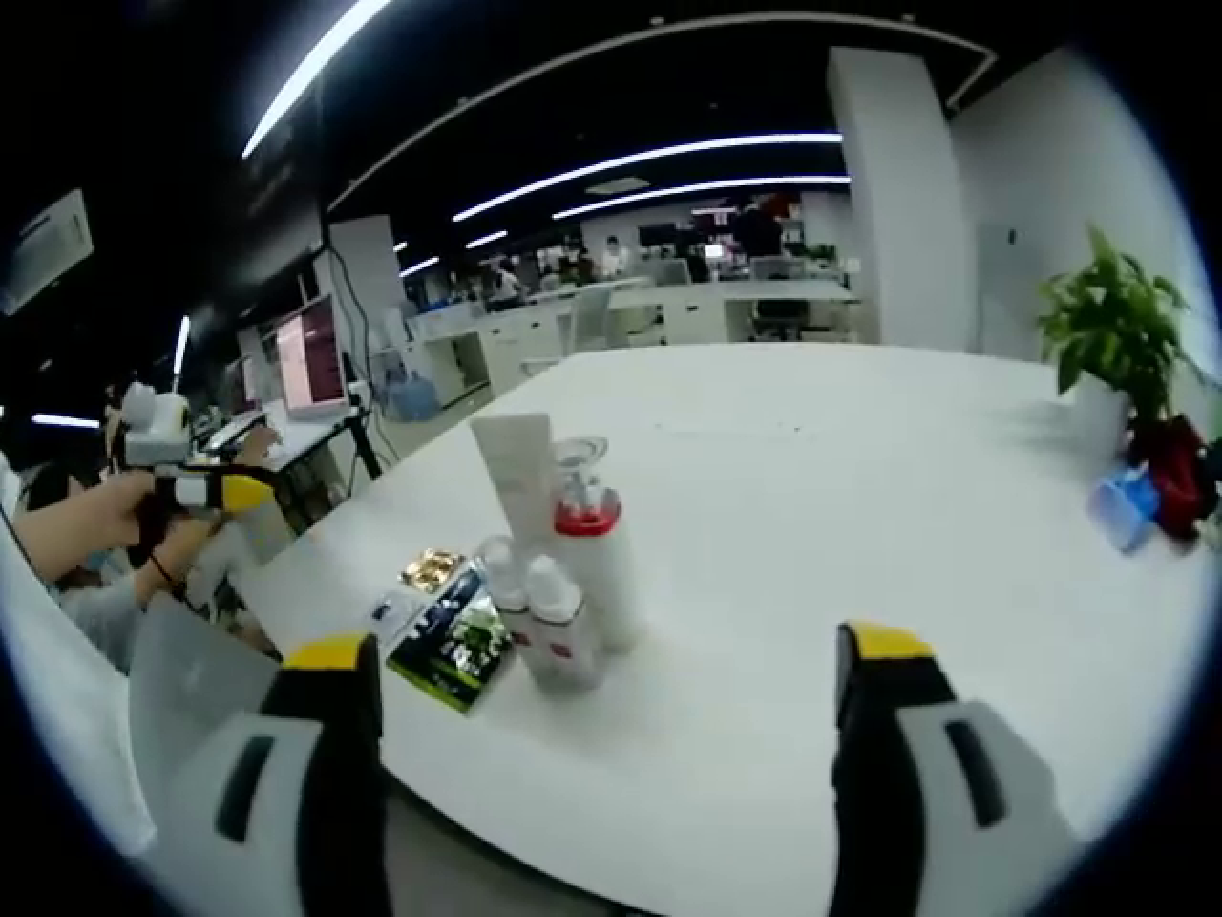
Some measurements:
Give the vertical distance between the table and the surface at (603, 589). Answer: Its height is 7.3 cm.
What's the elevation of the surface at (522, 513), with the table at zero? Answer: It's 11.7 cm up.
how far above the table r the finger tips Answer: I'd estimate 15.3 cm.
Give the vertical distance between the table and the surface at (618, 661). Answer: Its height is 0.0 cm.
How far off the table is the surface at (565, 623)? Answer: Its height is 8.0 cm.
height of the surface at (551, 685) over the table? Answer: It's 0.0 cm up.
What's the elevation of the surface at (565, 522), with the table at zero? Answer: Its height is 12.5 cm.
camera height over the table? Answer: It's 26.1 cm up.
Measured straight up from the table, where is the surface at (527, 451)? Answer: Its height is 16.3 cm.
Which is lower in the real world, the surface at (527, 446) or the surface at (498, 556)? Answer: The surface at (498, 556) is lower.
